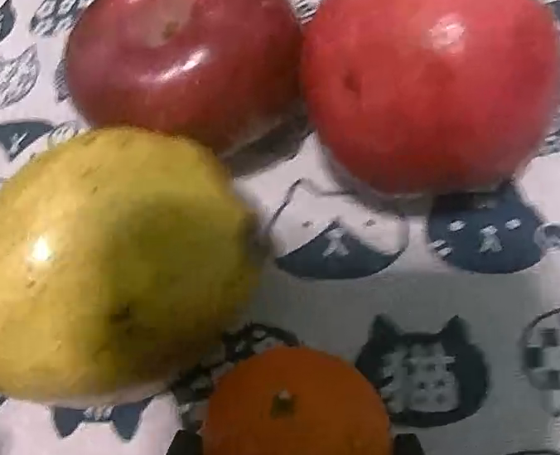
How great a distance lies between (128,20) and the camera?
0.13m

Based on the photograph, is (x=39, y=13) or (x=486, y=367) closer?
(x=486, y=367)

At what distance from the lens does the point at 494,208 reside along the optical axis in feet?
0.51

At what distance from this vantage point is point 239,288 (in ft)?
0.40

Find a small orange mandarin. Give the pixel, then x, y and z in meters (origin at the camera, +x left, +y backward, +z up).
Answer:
[296, 444], at (-0.003, -0.091, -0.041)

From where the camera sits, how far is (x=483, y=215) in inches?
6.10

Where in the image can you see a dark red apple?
[182, 41]

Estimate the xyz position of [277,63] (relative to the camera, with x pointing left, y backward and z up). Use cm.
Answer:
(0.1, -13.5, 4.5)

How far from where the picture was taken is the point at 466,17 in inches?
4.18

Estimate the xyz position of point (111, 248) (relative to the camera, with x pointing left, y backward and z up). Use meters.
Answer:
(0.034, -0.099, -0.003)

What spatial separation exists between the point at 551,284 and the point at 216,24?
122 mm

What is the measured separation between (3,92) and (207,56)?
135mm

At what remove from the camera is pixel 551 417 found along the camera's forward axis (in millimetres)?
122

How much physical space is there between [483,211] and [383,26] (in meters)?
0.07

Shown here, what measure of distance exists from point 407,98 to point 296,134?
0.07m

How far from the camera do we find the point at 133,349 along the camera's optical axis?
10.4cm

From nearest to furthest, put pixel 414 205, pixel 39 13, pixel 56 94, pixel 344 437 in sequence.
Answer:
pixel 344 437, pixel 414 205, pixel 56 94, pixel 39 13

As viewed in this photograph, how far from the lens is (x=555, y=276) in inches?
5.57

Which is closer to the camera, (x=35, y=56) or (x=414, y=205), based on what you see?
(x=414, y=205)

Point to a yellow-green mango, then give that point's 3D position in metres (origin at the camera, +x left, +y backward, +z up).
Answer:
[99, 269], at (0.036, -0.097, -0.008)
